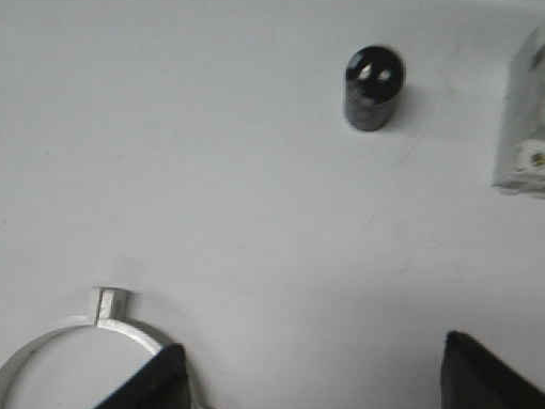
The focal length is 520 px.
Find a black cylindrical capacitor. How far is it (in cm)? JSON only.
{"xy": [374, 75], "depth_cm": 26.3}
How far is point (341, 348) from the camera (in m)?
0.295
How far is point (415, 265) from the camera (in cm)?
29.9
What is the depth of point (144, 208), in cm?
30.7
